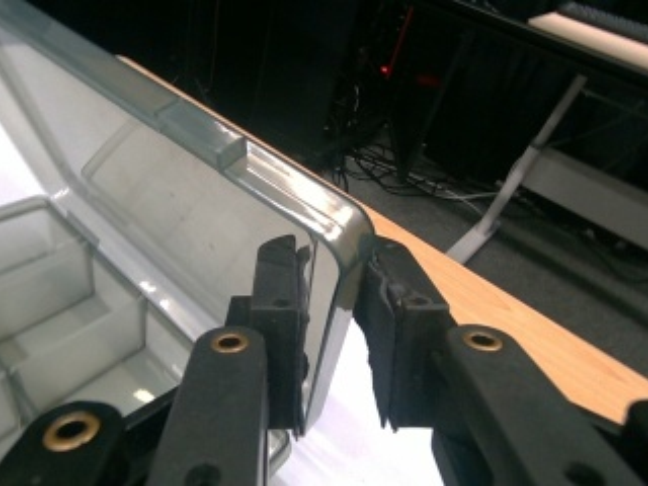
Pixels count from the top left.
1. Range to the surface at [644, 219]?
(A) 1.42 metres (B) 2.35 metres
(A) 1.42 metres
2. Is the surface at [187, 67] nearer the camera than the surface at [294, 132], or is it the reverse?
(A) the surface at [294, 132] (B) the surface at [187, 67]
(B) the surface at [187, 67]
3. Which is at less depth: the surface at [644, 335] or the surface at [335, 458]?
(A) the surface at [335, 458] (B) the surface at [644, 335]
(A) the surface at [335, 458]
4. At what distance from the camera does the surface at [590, 37] appear?
(A) 0.35 metres (B) 0.59 metres (C) 0.98 metres
(C) 0.98 metres
5. What's the depth of the surface at [527, 231] in this frame?
(A) 3.77 metres (B) 1.84 metres
(B) 1.84 metres
